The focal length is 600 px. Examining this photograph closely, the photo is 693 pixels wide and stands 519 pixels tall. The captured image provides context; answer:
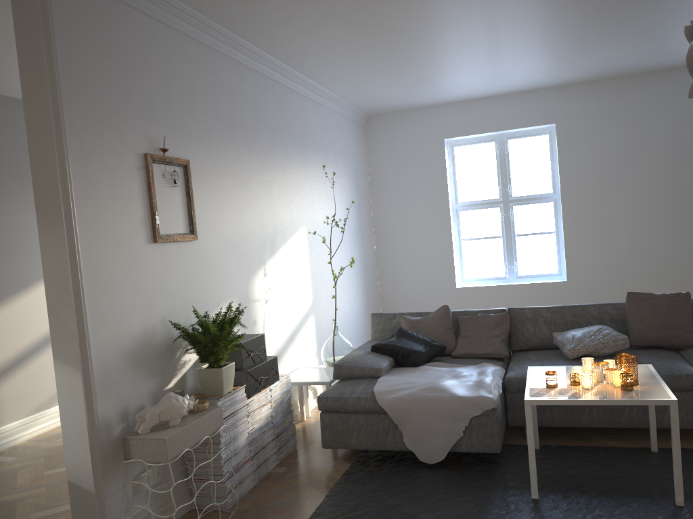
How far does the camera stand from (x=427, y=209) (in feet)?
22.9

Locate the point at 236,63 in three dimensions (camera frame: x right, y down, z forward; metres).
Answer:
(-0.76, -1.43, 4.17)

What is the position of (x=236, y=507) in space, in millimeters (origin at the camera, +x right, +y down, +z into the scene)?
(-587, 1272, 3201)

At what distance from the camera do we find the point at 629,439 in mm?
3654

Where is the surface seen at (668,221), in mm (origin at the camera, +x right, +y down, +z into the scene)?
(3324, -493, 6199)

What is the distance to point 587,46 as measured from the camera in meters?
5.02

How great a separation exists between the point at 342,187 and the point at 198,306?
2.99 meters

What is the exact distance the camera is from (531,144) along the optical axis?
679cm

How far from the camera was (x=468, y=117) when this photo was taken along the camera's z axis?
674 centimetres

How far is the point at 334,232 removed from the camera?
5.87 m

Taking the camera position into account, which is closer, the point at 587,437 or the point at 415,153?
the point at 587,437

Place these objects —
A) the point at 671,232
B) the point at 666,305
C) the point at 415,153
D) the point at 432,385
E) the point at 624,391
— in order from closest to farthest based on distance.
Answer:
the point at 624,391 → the point at 432,385 → the point at 666,305 → the point at 671,232 → the point at 415,153

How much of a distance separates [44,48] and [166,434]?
1750 mm

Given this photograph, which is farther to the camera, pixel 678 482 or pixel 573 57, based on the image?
pixel 573 57

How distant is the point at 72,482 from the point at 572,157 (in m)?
5.66

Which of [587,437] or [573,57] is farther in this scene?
[573,57]

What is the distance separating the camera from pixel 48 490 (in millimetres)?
3675

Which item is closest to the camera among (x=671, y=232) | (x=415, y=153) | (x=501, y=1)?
(x=501, y=1)

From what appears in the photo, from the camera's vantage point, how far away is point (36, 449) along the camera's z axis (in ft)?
14.8

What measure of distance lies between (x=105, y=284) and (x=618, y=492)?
8.77 ft

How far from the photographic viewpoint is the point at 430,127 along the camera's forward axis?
688 centimetres

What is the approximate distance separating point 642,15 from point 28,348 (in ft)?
17.7

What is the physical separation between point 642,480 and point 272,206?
9.82 ft
